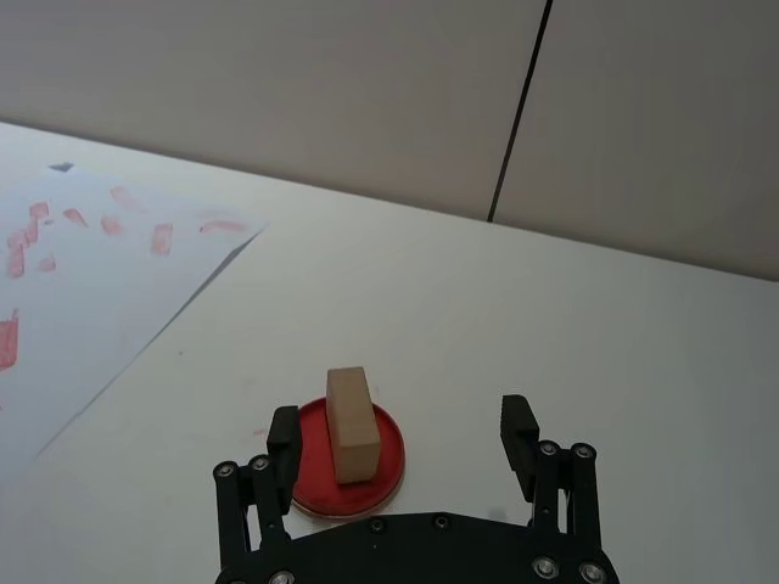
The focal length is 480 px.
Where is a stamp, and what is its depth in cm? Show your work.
Position in the image: (351, 424)
Endpoints: (344, 368), (361, 481)
Apparent span = sqrt((361 - 344)^2 + (481 - 368)^2) = 114 px
Actual span: about 5.1 cm
Depth = focal length * actual span / apparent span = 480 * 5.1 / 114 = 21.5 cm
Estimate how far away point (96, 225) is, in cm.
36.4
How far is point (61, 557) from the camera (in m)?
0.198
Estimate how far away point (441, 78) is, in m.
0.361
